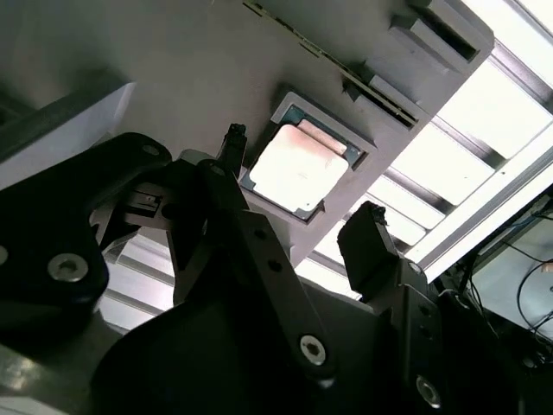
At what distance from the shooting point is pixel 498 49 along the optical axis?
171 mm

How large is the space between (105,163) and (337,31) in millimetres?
126

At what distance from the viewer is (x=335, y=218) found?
0.219 metres

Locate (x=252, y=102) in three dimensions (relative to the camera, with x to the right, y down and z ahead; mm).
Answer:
(-12, -54, 180)

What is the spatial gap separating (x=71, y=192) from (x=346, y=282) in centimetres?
21.9

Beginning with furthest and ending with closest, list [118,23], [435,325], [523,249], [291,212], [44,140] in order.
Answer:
[523,249]
[291,212]
[118,23]
[44,140]
[435,325]

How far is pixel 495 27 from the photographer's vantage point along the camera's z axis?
6.50 inches

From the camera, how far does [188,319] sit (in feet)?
0.220

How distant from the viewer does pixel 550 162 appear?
204 mm

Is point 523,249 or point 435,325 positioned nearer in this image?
point 435,325

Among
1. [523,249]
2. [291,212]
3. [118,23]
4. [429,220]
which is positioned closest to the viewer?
[118,23]

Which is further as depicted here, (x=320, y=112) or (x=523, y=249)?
(x=523, y=249)

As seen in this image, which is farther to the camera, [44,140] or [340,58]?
[340,58]

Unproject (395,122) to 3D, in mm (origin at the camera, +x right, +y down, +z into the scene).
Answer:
(56, -39, 161)

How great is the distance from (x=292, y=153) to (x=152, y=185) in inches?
3.78

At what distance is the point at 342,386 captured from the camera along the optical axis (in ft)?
0.210

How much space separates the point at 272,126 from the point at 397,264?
10.2cm

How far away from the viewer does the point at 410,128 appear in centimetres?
16.2

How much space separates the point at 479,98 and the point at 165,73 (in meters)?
0.167

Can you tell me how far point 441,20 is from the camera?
0.453 ft

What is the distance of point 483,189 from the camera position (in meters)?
0.215

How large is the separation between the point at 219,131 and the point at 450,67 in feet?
0.386

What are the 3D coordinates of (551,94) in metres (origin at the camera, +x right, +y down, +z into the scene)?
(0.150, -0.060, 0.184)
